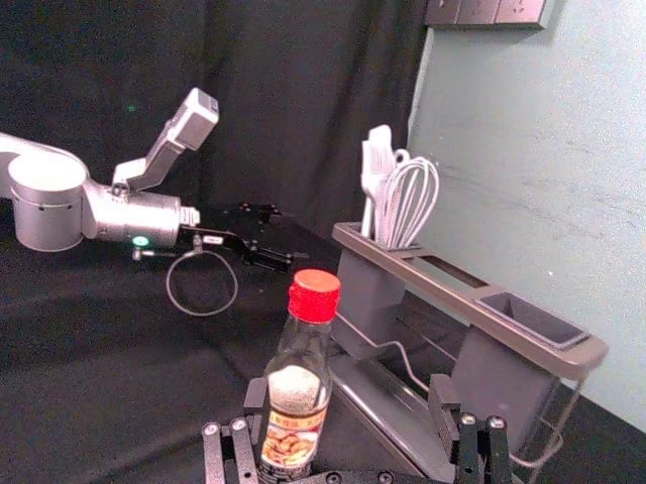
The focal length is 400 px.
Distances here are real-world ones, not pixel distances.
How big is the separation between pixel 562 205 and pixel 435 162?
298mm

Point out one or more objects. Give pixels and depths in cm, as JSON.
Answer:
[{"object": "bottle", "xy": [299, 382], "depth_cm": 24.6}]

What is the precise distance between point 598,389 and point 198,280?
0.739 m

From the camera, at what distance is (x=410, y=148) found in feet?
3.281

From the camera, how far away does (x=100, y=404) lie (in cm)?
34.1

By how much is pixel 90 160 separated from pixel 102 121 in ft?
0.261

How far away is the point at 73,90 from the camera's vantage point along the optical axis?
0.691 metres

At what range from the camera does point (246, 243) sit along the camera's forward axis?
44.5cm

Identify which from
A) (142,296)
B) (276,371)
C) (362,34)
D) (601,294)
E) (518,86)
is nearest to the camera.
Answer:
(276,371)

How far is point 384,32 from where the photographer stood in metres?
0.887

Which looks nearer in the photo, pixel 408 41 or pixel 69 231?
pixel 69 231

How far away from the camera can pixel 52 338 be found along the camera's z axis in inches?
15.90

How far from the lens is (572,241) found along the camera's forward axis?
739mm

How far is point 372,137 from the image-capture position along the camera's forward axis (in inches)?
15.91

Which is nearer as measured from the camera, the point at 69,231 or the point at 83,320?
the point at 69,231

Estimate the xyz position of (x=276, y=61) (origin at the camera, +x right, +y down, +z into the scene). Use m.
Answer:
(-0.097, -0.384, 0.834)

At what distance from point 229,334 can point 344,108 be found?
65.0 cm

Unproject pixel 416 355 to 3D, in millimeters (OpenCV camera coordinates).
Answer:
(117, 140, 494)
